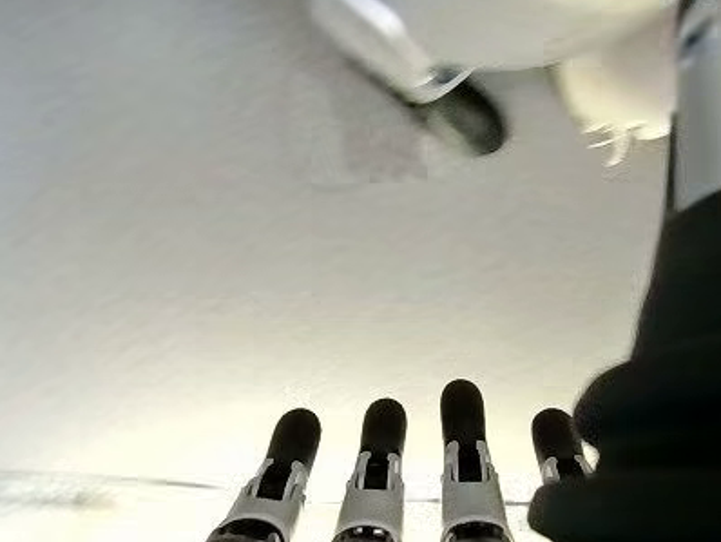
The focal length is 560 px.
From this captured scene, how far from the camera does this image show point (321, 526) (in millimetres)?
612

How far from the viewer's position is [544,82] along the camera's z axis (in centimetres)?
45.6

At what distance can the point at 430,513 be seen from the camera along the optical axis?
23.74 inches

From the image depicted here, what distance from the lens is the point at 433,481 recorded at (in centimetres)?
59.0

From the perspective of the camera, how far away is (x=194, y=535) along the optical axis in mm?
661

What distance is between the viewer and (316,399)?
1.917ft

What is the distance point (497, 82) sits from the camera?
461mm

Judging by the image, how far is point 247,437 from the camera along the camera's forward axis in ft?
2.020
